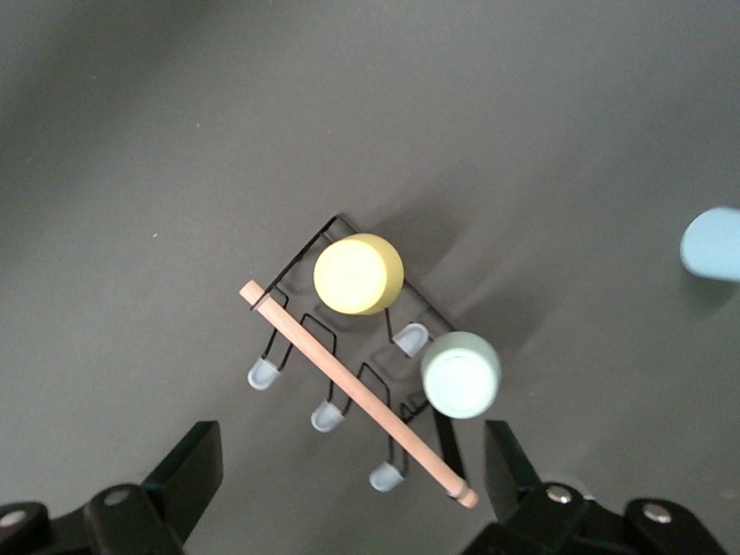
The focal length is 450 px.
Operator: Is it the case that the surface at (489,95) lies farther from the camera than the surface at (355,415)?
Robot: No.
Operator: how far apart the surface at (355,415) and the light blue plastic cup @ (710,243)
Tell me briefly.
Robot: Straight line: 42 cm.
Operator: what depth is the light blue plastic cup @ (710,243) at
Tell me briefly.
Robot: Maybe 45 cm.
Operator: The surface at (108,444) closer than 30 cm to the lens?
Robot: No.
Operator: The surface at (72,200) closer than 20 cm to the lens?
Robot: No.
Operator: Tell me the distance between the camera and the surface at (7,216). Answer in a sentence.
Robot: It's about 48 cm away.
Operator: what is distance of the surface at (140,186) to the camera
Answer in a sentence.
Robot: I'd estimate 47 cm.
